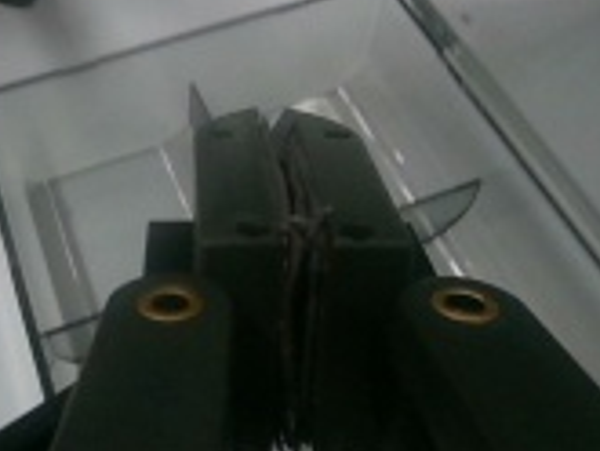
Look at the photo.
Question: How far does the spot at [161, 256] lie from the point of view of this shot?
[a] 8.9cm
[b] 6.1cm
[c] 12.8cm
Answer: a

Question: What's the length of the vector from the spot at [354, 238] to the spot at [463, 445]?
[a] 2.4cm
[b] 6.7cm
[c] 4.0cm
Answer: a

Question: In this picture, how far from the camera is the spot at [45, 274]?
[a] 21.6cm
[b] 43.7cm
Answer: a

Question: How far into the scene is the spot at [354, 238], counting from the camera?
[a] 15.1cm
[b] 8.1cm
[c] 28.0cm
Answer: b

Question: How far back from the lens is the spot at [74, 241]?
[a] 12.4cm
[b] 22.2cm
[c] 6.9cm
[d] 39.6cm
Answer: b

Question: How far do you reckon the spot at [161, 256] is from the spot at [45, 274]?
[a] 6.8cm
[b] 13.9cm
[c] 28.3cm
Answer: b

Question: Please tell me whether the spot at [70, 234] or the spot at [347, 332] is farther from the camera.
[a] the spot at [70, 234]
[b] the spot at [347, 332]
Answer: a

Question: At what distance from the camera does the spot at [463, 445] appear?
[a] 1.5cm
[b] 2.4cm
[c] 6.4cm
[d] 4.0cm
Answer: c

